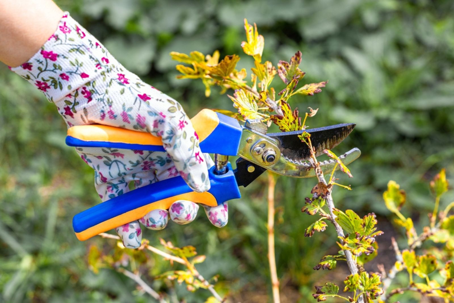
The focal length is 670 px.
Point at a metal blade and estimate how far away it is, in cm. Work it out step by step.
Pixel: (307, 171)
Edges: (235, 174), (358, 156)
Size in the image = √((358 - 235)² + (174 - 156)²) = 124 px
Physical size ≈ 9.5 cm
Depth = focal length × physical size / size in the image = 670 × 9.5 / 124 = 51.3 cm
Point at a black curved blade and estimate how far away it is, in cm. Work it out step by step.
Pixel: (316, 140)
Edges: (281, 147), (355, 124)
Size in the image = √((355 - 281)² + (147 - 124)²) = 77 px
Physical size ≈ 5.7 cm
Depth = focal length × physical size / size in the image = 670 × 5.7 / 77 = 49.6 cm
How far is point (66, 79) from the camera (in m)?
0.451
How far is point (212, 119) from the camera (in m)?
0.468
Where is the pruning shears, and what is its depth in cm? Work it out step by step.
Pixel: (222, 170)
Edges: (75, 216), (349, 132)
Size in the image = √((349 - 75)² + (216 - 132)²) = 287 px
Physical size ≈ 20.9 cm
Depth = focal length × physical size / size in the image = 670 × 20.9 / 287 = 48.8 cm
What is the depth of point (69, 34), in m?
0.452
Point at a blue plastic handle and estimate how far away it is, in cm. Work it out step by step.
Pixel: (150, 197)
Edges: (72, 220), (235, 178)
Size in the image = √((235 - 72)² + (220 - 178)²) = 168 px
Physical size ≈ 12.2 cm
Depth = focal length × physical size / size in the image = 670 × 12.2 / 168 = 48.7 cm
